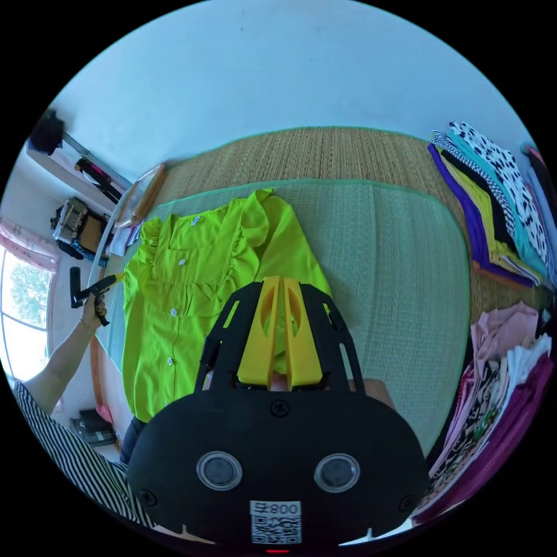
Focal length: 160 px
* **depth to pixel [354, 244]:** 35 centimeters
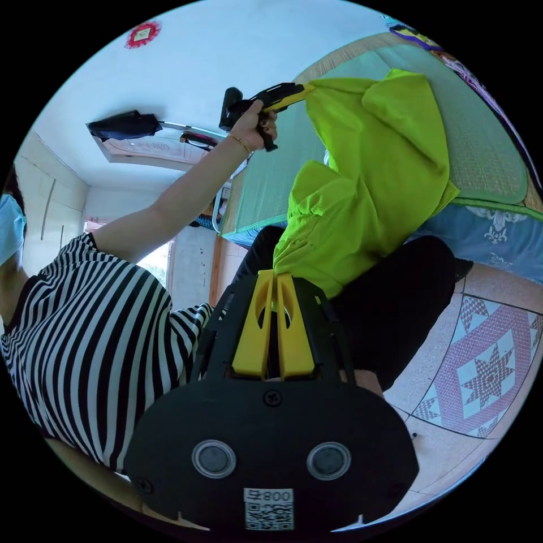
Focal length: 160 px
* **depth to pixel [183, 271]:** 387 centimeters
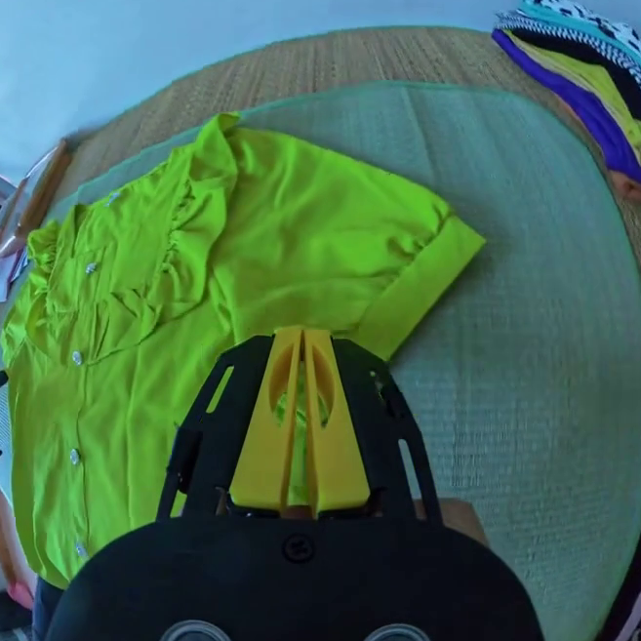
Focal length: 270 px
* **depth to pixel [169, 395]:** 28 centimeters
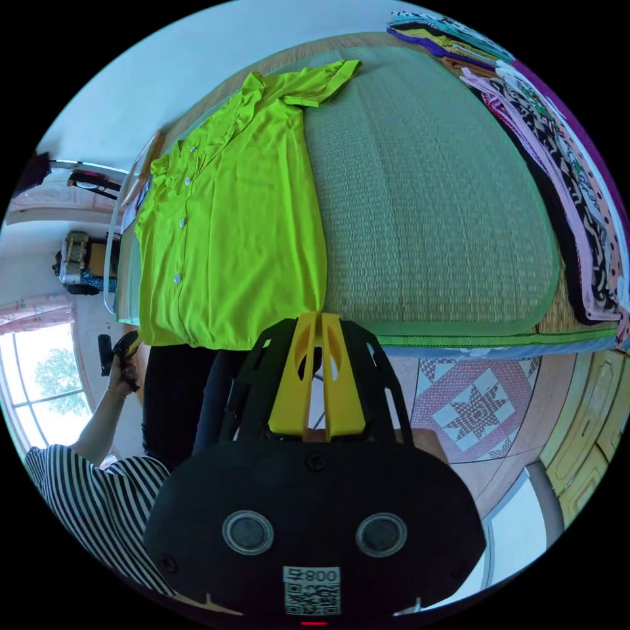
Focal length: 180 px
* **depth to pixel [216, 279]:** 32 centimeters
